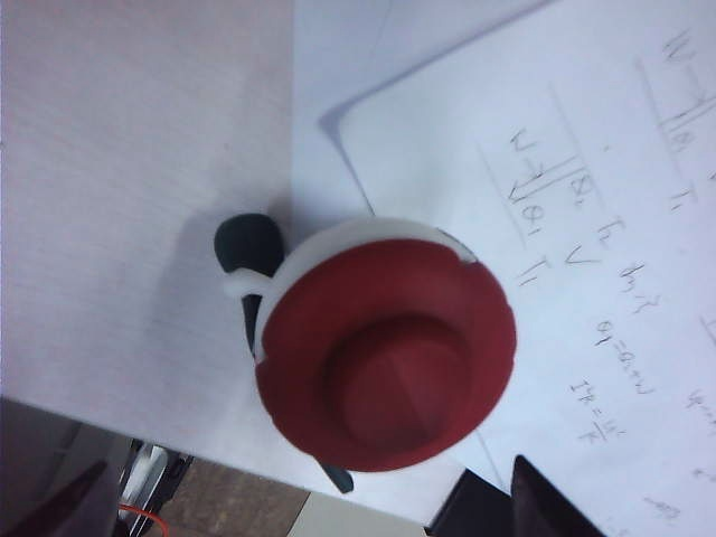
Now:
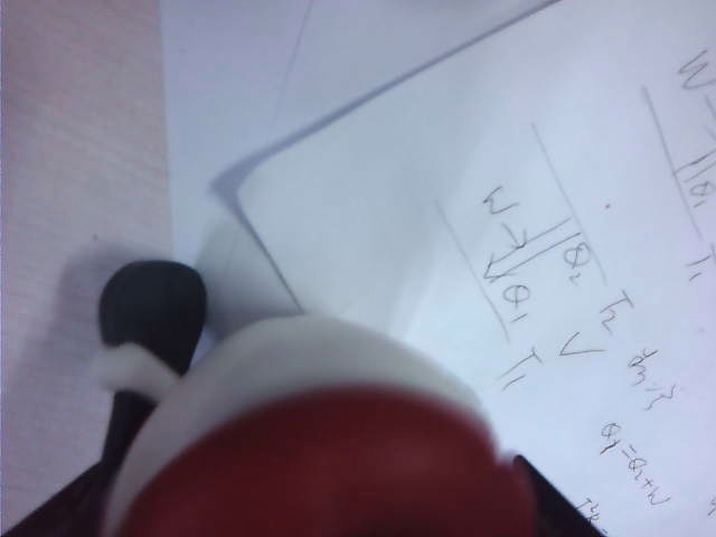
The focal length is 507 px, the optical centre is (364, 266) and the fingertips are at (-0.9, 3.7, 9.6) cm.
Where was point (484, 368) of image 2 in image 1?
[506, 268]
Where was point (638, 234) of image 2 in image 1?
[630, 171]
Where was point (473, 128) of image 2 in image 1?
[505, 85]
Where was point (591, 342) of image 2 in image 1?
[590, 254]
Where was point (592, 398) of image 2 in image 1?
[590, 299]
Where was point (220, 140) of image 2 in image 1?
[328, 88]
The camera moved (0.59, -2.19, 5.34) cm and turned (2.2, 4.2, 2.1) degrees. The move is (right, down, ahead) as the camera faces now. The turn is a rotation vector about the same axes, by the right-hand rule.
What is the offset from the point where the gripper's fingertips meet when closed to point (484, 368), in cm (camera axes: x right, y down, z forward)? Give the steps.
In image 1: (506, 268)
Lens distortion: small
Corrected for the turn = (506, 268) rotated by (-2.2, -4.2, -2.1) degrees = (467, 283)
Parallax in y = 283 - 368 = -85 px
Pixels from centre = 283 - 266 = 17 px
Depth = (focal length * move down - pixels from centre * move ahead) / parallax = (507 * (-2.19) - 17 * 5.34) / (-85) = (-1110.33 - 90.78) / (-85) = -1201.11 / (-85) = 14.1 cm
Right of the camera = (x - centre x) * depth / focal length = (484 - 364) * 14.1 / 507 = 3.3 cm
Down from the camera = (y - centre y) * depth / focal length = (368 - 266) * 14.1 / 507 = 2.8 cm
From the fingertips = (right, down, depth) - fingertips = (3.3, 2.8, 14.1) - (-0.9, 3.7, 9.6) = (4.2, -0.9, 4.5) cm
If I closed now, would that point be between the fingertips? no
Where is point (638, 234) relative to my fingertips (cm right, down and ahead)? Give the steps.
In image 1: (630, 171)
Lens distortion: small
Corrected for the turn = (630, 171) rotated by (-2.2, -4.2, -2.1) degrees = (580, 185)
Parallax in x = 580 - 638 = -58 px
Pixels from centre = 580 - 364 = 216 px
Depth = (focal length * move right - pixels from centre * move ahead) / parallax = (507 * 0.59 - 216 * 5.34) / (-58) = (299.13 - 1153.44) / (-58) = -854.31 / (-58) = 14.7 cm
Right of the camera = (x - centre x) * depth / focal length = (638 - 364) * 14.7 / 507 = 7.9 cm
Down from the camera = (y - centre y) * depth / focal length = (234 - 266) * 14.7 / 507 = -0.9 cm
From the fingertips = (right, down, depth) - fingertips = (7.9, -0.9, 14.7) - (-0.9, 3.7, 9.6) = (8.8, -4.6, 5.1) cm
If I closed now, would that point be between the fingertips? no
